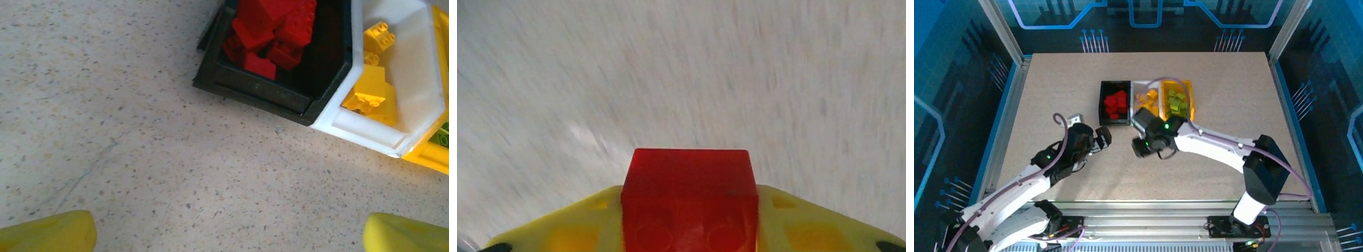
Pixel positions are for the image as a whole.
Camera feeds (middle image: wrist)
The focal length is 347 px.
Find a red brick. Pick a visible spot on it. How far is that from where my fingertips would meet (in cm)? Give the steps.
Where the fingertips would meet: at (691, 206), depth ~ 9.3 cm
Red brick: at (691, 194), depth ~ 7.6 cm
Forward = object depth - fingertip depth = 7.6 - 9.3 = -1.7 cm
Right of the fingertips ~ 0.0 cm
Down from the fingertips ~ -0.9 cm
Distance = sqrt(forward**2 + right**2 + down**2) = sqrt((-1.7)**2 + 0.0**2 + (-0.9)**2) = 1.9 cm
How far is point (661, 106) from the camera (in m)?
0.20
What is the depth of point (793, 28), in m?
0.18
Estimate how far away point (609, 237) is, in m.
0.07
